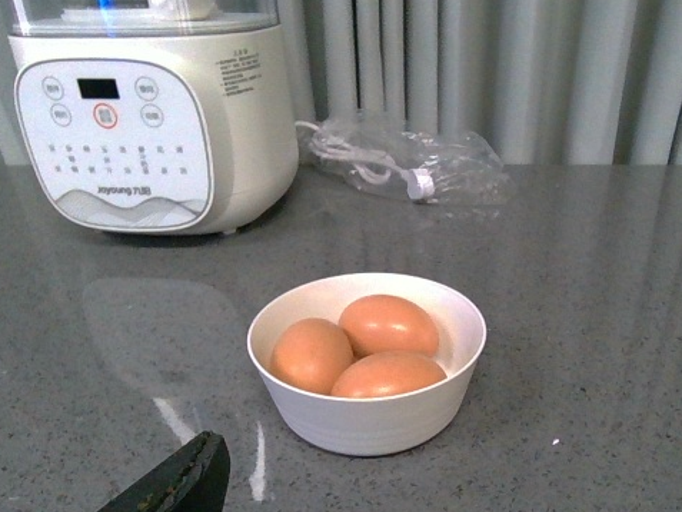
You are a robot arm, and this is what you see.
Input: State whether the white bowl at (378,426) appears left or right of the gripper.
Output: I'd say left.
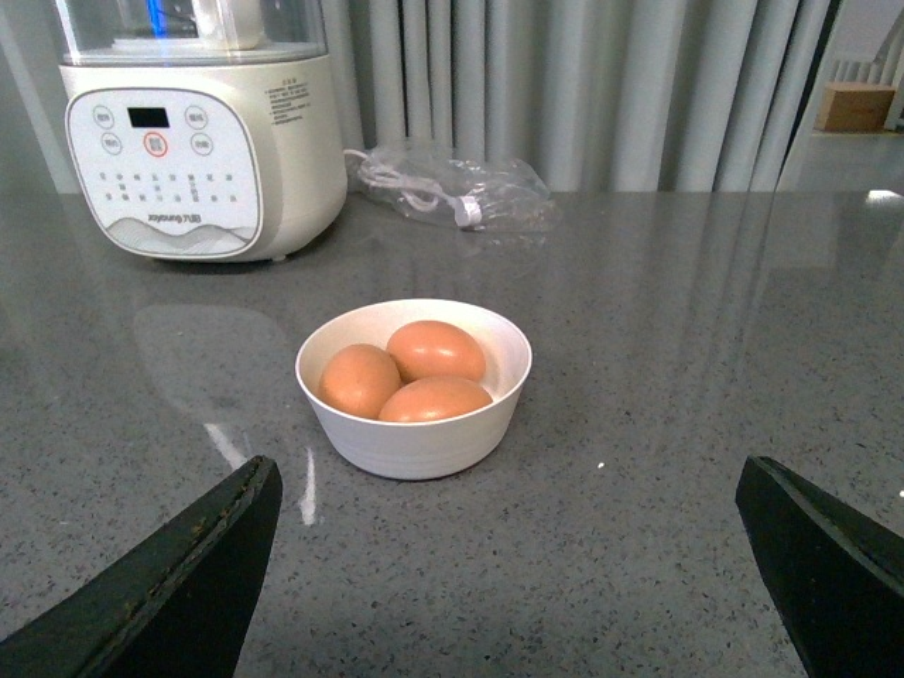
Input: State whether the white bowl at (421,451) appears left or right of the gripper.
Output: I'd say left.
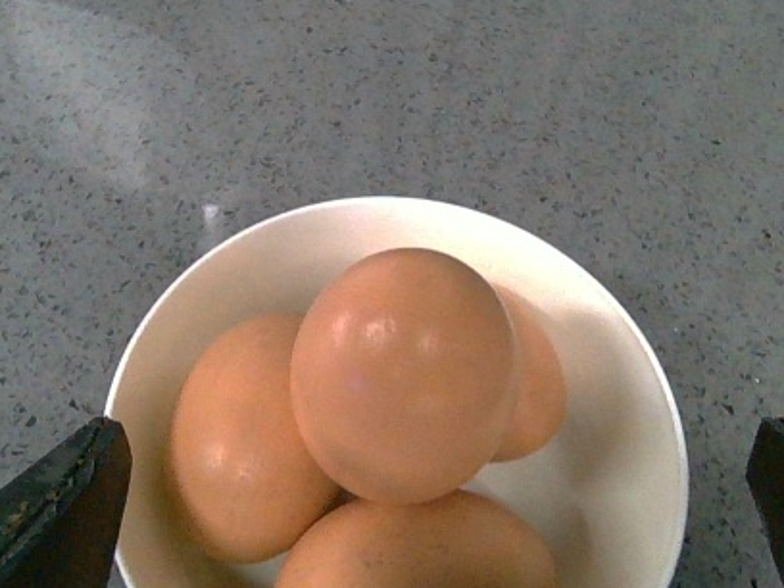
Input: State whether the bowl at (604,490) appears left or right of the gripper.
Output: I'd say right.
